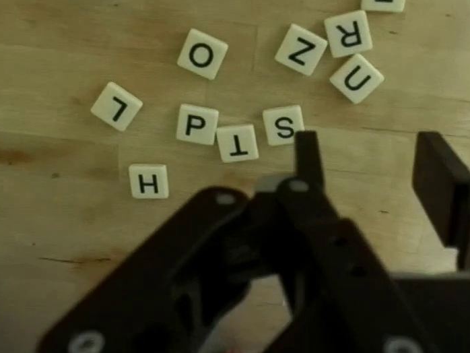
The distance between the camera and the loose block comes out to 24.1 cm.
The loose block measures 1.9 cm across.
